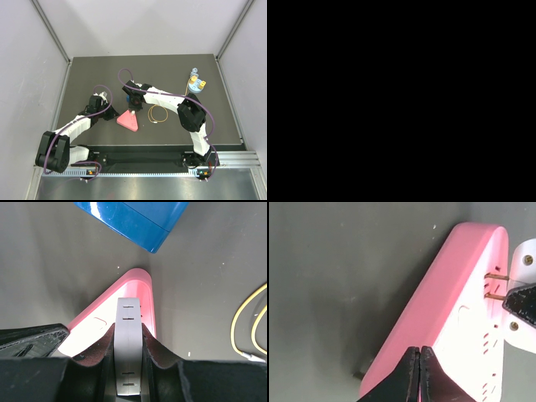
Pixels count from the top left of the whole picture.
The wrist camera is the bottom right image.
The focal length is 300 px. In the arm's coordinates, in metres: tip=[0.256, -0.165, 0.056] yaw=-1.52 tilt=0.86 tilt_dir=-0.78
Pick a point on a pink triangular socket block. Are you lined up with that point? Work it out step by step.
Pink triangular socket block: at (464, 323)
Where the gripper would land if it went straight down: (394, 341)
Offset right in the picture ≈ 0.034 m
Offset up in the picture ≈ 0.007 m
Picture right, in the arm's axes = (cos(yaw), sin(yaw)) = (cos(-1.52), sin(-1.52)) = (0.051, -0.999)
Picture up, in the arm's axes = (-sin(yaw), cos(yaw)) = (0.999, 0.051)
Move = offset right · picture right + offset up · picture up = 0.034 · (0.051, -0.999) + 0.007 · (0.999, 0.051) = (0.009, -0.034) m
New position = tip + move = (0.256, -0.165) + (0.009, -0.034) = (0.265, -0.199) m
Distance to move = √(0.009² + (-0.034)²) = 0.035 m
Lined up (within 0.02 m)? 0.035 ≥ 0.02, so no
